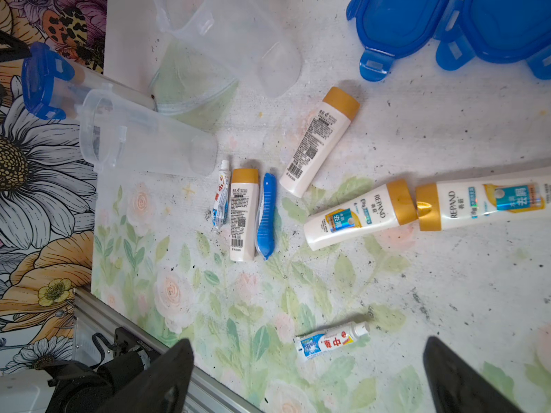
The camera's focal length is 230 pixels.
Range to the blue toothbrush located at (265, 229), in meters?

0.309 m, roughly.

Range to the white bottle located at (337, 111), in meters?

0.252 m, roughly.

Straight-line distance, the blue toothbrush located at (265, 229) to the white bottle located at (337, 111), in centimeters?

I get 16.1 cm.

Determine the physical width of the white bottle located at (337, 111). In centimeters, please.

About 3.5 cm, judging by the image.

